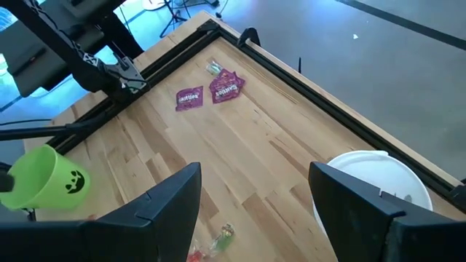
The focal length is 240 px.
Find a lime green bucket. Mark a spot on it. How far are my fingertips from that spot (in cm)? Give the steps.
Where the fingertips would meet: at (260, 171), depth ≈ 10.9 cm
Lime green bucket: at (52, 180), depth ≈ 51.6 cm
Ahead = object depth − fingertip depth = 51.6 − 10.9 = 40.7 cm
Right of the fingertips ≈ -41.9 cm
Down from the fingertips ≈ 9.2 cm
Distance = √(ahead² + right² + down²) = √(40.7² + (-41.9)² + 9.2²) = 59.1 cm
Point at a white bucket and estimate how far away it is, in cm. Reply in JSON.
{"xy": [371, 166], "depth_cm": 35.6}
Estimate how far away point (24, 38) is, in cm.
98.0
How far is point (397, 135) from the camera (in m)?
1.316
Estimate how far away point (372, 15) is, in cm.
179.9
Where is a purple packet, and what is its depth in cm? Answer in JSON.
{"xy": [190, 99], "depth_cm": 66.8}
